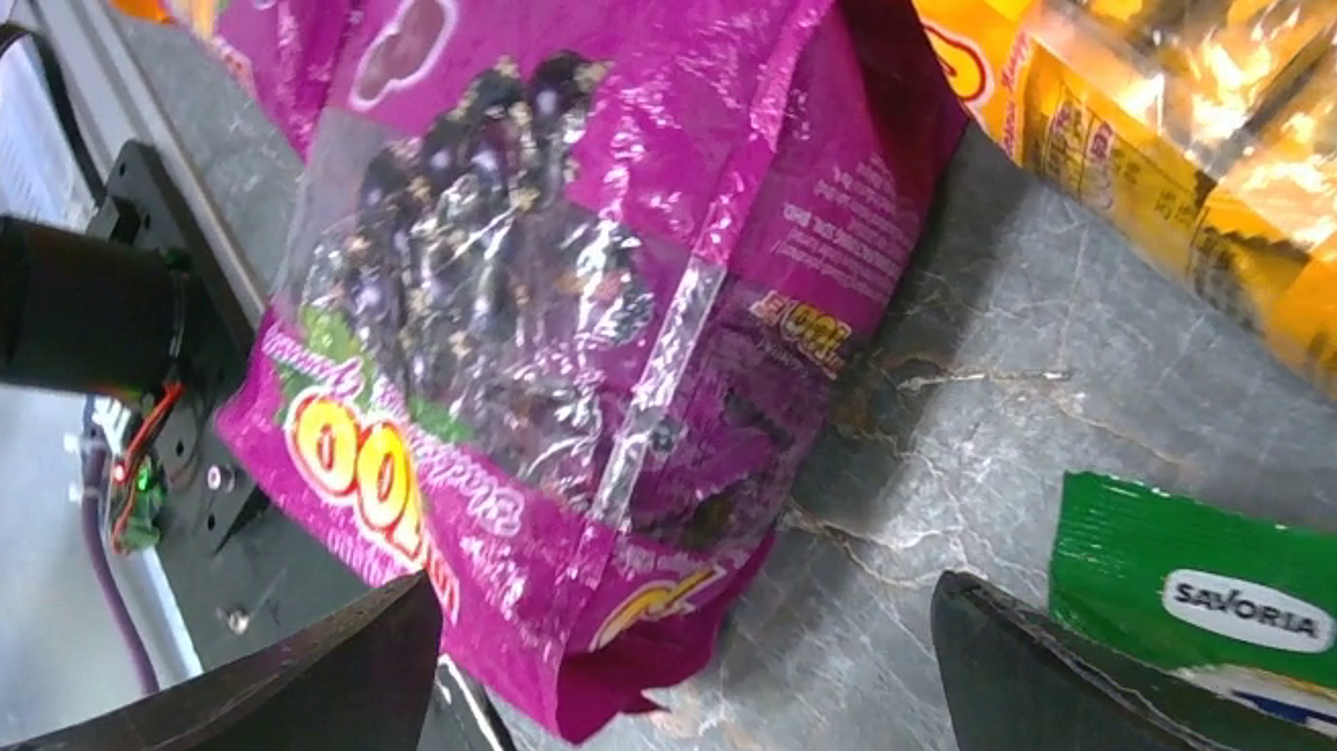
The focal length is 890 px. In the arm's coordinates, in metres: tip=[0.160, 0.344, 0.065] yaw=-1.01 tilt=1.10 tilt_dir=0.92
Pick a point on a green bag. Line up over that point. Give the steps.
Green bag: pixel (1301, 615)
Spot straight below the gripper: (832, 587)
Error right in the image ≈ 0.087 m
Error up in the image ≈ -0.004 m
Image right, in the arm's axes = (cos(yaw), sin(yaw)) = (cos(-1.01), sin(-1.01)) = (0.532, -0.847)
Image up, in the arm's axes = (-sin(yaw), cos(yaw)) = (0.847, 0.532)
Move = error right * image right + error up * image up = 0.087 * (0.532, -0.847) + (-0.004) * (0.847, 0.532) = (0.043, -0.076) m
Target = tip + move = (0.160, 0.344) + (0.043, -0.076) = (0.203, 0.268) m
Length of the move = sqrt(0.043^2 + (-0.076)^2) = 0.087 m
Lined up to begin with (within 0.02 m)? 0.087 >= 0.02, so no
